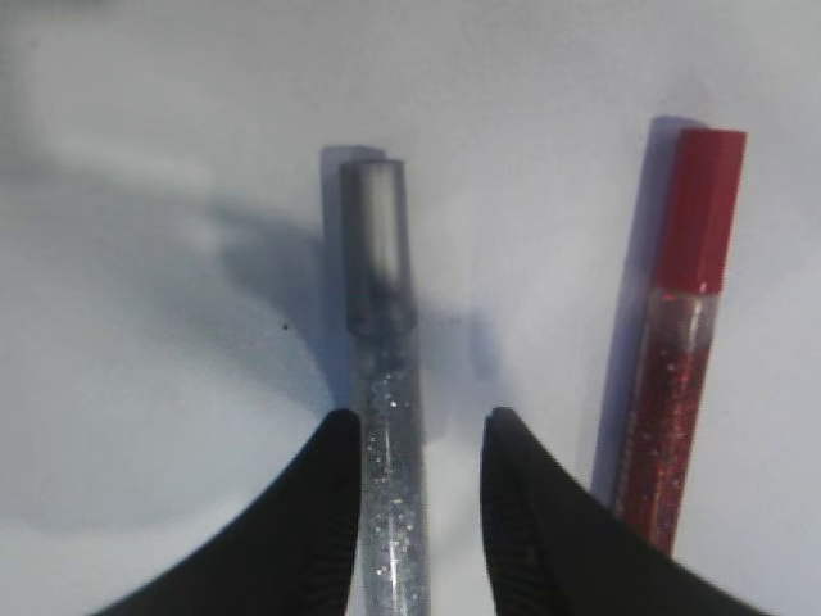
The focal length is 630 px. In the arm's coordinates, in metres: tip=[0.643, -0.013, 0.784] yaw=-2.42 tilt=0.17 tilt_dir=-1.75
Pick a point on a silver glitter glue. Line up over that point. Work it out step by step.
Silver glitter glue: pixel (386, 386)
Going straight down, the gripper lands at: (416, 432)
Error right in the picture: about -0.006 m
Error up in the picture: about 0.010 m
Picture right, in the arm's axes = (cos(yaw), sin(yaw)) = (cos(-2.42), sin(-2.42)) = (-0.751, -0.661)
Picture up, in the arm's axes = (-sin(yaw), cos(yaw)) = (0.661, -0.751)
Move = error right * picture right + error up * picture up = -0.006 * (-0.751, -0.661) + 0.010 * (0.661, -0.751) = (0.011, -0.004) m
Target = tip + move = (0.643, -0.013) + (0.011, -0.004) = (0.654, -0.017) m
Length of the move = sqrt(0.011^2 + (-0.004)^2) = 0.012 m
Lined up before the move (within 0.02 m)? 0.012 < 0.02, so yes
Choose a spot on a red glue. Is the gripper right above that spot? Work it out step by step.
Red glue: pixel (674, 361)
Going straight down, the gripper lands at: (416, 432)
Error right in the picture: about 0.054 m
Error up in the picture: about 0.013 m
Picture right, in the arm's axes = (cos(yaw), sin(yaw)) = (cos(-2.42), sin(-2.42)) = (-0.751, -0.661)
Picture up, in the arm's axes = (-sin(yaw), cos(yaw)) = (0.661, -0.751)
Move = error right * picture right + error up * picture up = 0.054 * (-0.751, -0.661) + 0.013 * (0.661, -0.751) = (-0.032, -0.045) m
Target = tip + move = (0.643, -0.013) + (-0.032, -0.045) = (0.611, -0.058) m
Length of the move = sqrt((-0.032)^2 + (-0.045)^2) = 0.055 m
Lined up (within 0.02 m)? 0.055 >= 0.02, so no
